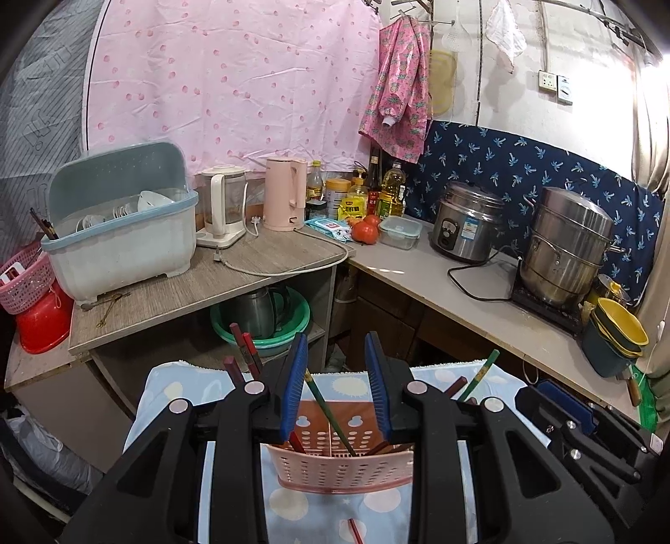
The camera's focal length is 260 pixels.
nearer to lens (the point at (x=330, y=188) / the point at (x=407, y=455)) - the point at (x=407, y=455)
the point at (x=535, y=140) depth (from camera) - 27.2 inches
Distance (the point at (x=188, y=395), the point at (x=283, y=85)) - 37.7 inches
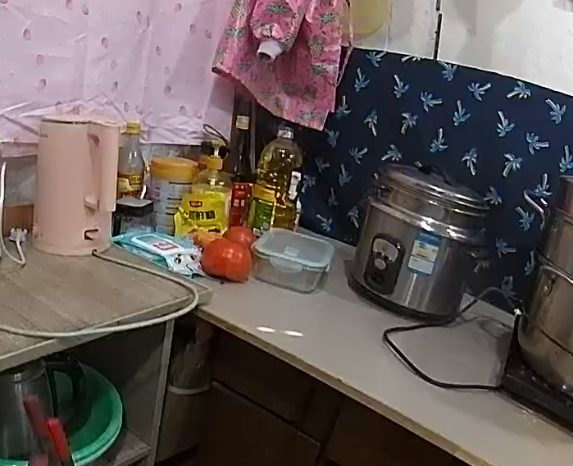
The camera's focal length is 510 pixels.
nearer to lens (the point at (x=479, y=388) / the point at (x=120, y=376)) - the point at (x=479, y=388)
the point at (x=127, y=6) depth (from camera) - 38.4 inches
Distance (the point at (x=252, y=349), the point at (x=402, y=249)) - 13.2 inches
